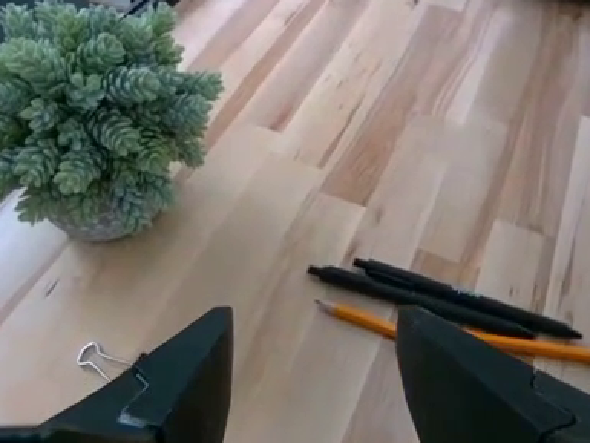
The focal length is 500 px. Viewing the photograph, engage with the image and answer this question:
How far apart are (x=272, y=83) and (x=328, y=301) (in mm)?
224

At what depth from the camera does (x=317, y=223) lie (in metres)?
0.358

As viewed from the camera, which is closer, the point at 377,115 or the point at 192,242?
the point at 192,242

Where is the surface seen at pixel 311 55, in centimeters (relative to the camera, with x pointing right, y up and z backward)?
(1.5, 15.6, -47.7)

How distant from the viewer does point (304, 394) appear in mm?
282

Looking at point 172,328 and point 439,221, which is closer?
point 172,328

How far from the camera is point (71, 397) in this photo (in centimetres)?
27.8

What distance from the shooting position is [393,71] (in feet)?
1.527

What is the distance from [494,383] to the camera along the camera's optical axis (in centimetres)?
6.9

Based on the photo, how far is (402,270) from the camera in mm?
329

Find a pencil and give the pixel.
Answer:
[521, 347]

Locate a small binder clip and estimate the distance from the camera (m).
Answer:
[98,360], 0.291 m

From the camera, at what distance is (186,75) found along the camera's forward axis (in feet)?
0.976

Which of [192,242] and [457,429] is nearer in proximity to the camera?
[457,429]

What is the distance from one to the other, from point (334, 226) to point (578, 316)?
16.7 cm

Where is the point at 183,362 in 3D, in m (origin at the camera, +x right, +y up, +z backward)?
(-0.018, -0.022, -0.076)

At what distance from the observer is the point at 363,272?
0.334 metres

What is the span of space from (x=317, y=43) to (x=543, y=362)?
0.344 metres
